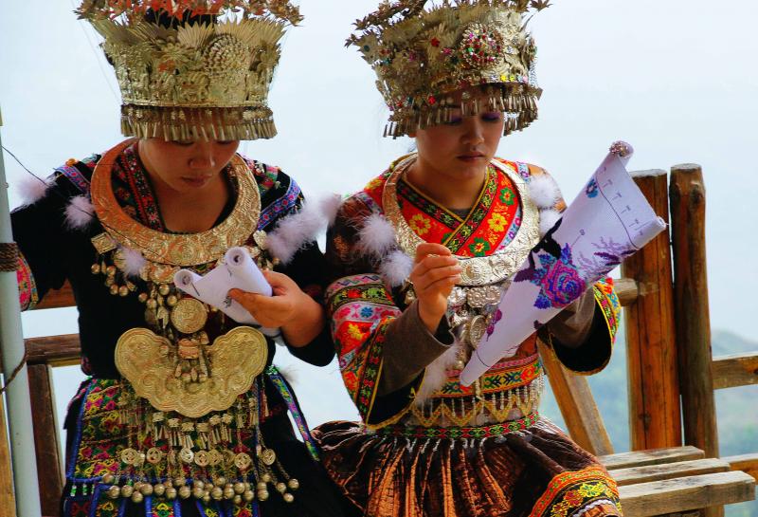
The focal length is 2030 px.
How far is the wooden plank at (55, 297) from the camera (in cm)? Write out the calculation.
Edge pixels: (35, 307), (75, 303)
Actual span: about 11.8 cm
Span in the image = sqrt((75 - 35)^2 + (307 - 303)^2) = 40 px
Depth = focal length * actual span / span in the image = 2030 * 11.8 / 40 = 598.9 cm
